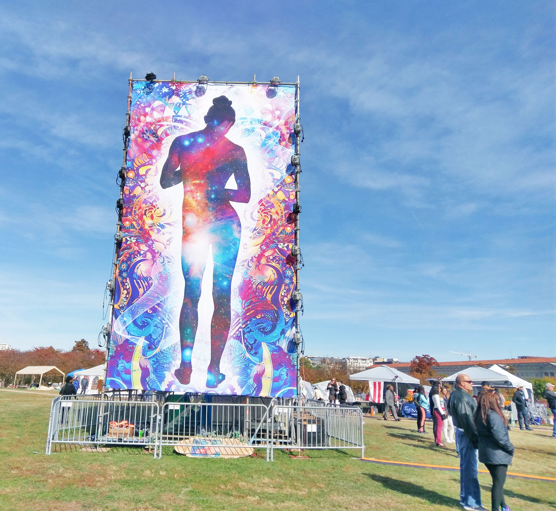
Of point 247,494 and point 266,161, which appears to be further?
point 266,161

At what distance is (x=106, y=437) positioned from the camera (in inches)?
439

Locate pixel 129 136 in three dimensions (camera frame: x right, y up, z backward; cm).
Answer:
(-543, 436, -1619)

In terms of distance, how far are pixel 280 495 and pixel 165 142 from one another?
12.5 meters

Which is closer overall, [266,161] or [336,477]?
[336,477]

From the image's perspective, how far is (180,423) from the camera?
13.5m

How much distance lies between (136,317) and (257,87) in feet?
31.4

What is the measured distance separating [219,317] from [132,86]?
9.46m

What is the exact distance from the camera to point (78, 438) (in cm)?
1057

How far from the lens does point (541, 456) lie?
1245 centimetres

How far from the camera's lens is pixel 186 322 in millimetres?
14602

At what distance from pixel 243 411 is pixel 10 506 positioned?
9.26 m

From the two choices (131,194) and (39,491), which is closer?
(39,491)

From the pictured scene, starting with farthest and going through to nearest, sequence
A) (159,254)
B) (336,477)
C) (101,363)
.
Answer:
(101,363) > (159,254) > (336,477)

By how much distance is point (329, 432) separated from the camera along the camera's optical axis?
487 inches

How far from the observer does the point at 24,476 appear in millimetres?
8172

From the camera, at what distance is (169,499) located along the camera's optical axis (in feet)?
23.3

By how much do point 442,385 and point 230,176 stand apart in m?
12.5

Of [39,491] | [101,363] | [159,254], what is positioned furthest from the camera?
[101,363]

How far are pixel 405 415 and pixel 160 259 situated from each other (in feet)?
59.4

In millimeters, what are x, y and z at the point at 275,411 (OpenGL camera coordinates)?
(-73, -4817, -13664)

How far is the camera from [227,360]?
14.3m

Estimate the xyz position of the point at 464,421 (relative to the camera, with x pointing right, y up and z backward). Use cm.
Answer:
(282, -251, -671)
